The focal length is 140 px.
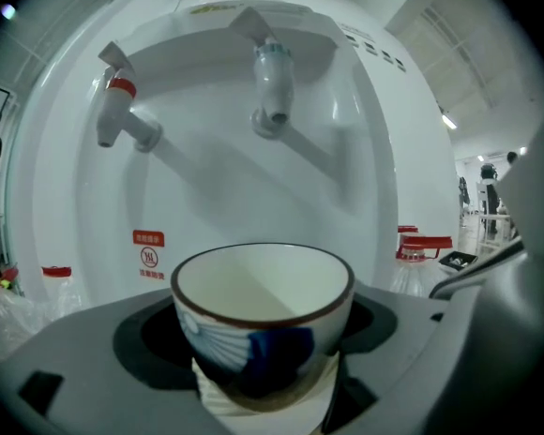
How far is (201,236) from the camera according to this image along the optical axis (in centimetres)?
8.9

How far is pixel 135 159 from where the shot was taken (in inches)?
3.14

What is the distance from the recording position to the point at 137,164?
0.08 metres

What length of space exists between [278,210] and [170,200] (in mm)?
76

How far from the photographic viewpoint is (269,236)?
0.357 ft

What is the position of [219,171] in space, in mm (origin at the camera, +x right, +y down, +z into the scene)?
(-35, -31, 87)

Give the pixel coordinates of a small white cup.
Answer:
(263, 321)

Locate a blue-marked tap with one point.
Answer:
(271, 86)

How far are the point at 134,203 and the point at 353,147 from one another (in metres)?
0.17

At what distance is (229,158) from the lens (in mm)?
88

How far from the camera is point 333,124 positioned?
0.303 feet

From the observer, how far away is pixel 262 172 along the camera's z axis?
0.09m

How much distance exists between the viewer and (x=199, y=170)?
0.283ft

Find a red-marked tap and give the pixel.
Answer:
[117,114]

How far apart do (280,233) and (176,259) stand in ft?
0.26

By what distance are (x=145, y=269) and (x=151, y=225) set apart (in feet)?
0.13

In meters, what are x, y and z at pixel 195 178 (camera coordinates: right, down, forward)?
(-0.052, -0.026, 0.086)
